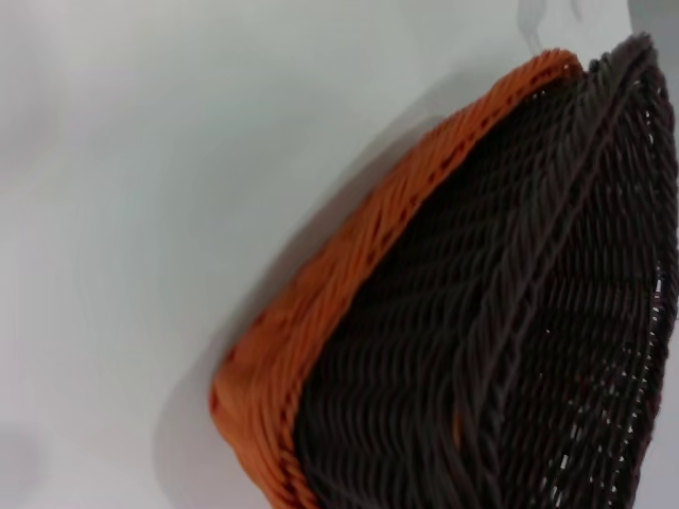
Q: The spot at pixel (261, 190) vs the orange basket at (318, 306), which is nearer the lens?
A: the orange basket at (318, 306)
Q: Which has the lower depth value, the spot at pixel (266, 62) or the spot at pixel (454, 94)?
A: the spot at pixel (266, 62)
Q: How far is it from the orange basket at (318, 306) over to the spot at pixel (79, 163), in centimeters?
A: 11.0 cm
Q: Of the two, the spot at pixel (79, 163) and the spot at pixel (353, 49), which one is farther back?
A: the spot at pixel (353, 49)
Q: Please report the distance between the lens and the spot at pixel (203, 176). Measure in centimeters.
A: 29.5 cm
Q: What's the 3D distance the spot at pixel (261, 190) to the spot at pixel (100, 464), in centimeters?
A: 14.3 cm
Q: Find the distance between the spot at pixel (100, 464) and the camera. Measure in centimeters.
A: 26.9 cm
